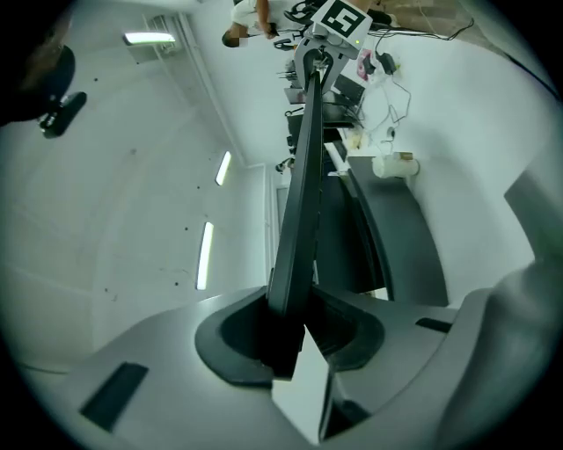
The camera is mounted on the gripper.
How far away from the viewer does the surface at [270, 154] sit? In metres, please. around 4.12 metres
whats closer to the camera the surface at [327, 177] or the surface at [173, 232] the surface at [327, 177]
dist the surface at [327, 177] to the surface at [255, 207]? In metres, please. around 3.36 metres
Guess how far the surface at [289, 113] is from the lens. In metres, please. around 2.73 metres
I need to know which is nearer the camera, the surface at [255, 207] or the surface at [387, 128]. the surface at [387, 128]
Need depth of the surface at [386, 182] from the camera. In metres, please. around 0.46 metres
